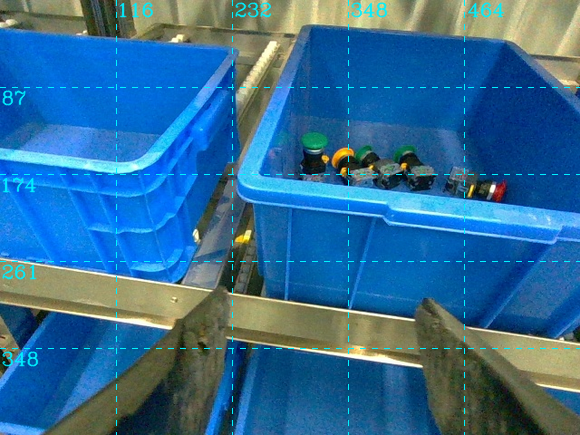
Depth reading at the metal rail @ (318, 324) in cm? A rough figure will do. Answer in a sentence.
Looking through the camera, the metal rail @ (318, 324) is about 36 centimeters away.
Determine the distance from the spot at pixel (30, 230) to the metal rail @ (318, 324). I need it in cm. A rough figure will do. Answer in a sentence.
As the crow flies, the spot at pixel (30, 230) to the metal rail @ (318, 324) is 32 centimeters.
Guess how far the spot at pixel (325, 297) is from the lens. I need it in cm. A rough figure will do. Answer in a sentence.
The distance between the lens and the spot at pixel (325, 297) is 39 centimeters.
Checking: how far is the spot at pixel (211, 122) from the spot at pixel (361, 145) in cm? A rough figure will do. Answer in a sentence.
Taking depth into account, the spot at pixel (211, 122) and the spot at pixel (361, 145) are 32 centimeters apart.
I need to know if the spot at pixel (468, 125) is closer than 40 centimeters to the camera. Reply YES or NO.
NO
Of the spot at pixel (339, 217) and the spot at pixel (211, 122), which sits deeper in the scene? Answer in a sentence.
Of the spot at pixel (339, 217) and the spot at pixel (211, 122), the one farther from the camera is the spot at pixel (211, 122).
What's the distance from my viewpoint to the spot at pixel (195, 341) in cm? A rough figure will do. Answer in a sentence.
The depth at the spot at pixel (195, 341) is 8 centimeters.
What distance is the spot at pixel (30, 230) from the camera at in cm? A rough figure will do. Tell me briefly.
The depth of the spot at pixel (30, 230) is 38 centimeters.
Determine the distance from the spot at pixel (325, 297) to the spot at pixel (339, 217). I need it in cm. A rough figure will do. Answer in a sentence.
In the real scene, the spot at pixel (325, 297) and the spot at pixel (339, 217) are separated by 12 centimeters, point to point.
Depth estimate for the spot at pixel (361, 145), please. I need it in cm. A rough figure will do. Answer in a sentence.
The z-distance from the camera to the spot at pixel (361, 145) is 67 centimeters.
